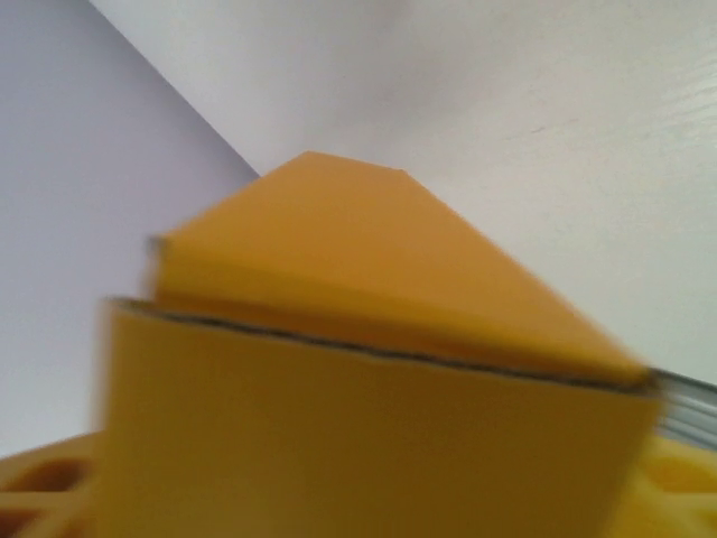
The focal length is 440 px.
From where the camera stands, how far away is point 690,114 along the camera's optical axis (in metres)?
0.15

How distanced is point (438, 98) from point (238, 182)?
0.50 m

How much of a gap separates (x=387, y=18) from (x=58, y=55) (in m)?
0.58

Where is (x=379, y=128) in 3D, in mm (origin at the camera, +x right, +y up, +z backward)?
(13, 104, -324)

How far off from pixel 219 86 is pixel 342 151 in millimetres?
213

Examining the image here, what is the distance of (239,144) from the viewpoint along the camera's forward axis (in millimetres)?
670

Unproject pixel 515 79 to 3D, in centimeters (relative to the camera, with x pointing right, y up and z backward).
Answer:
(7.0, 8.6, -19.7)

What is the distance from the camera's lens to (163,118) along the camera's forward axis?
641mm

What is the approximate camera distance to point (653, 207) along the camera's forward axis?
0.20 m

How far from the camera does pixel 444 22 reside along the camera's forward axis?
200mm

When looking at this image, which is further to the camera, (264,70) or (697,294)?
(264,70)

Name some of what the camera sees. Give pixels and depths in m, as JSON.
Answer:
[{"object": "box", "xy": [370, 426], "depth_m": 0.050}]

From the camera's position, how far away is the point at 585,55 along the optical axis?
0.538 feet

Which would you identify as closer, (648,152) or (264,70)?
(648,152)

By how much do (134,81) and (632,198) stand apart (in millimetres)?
665

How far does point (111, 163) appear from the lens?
0.61 m

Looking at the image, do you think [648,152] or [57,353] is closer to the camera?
[648,152]

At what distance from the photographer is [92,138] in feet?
1.97
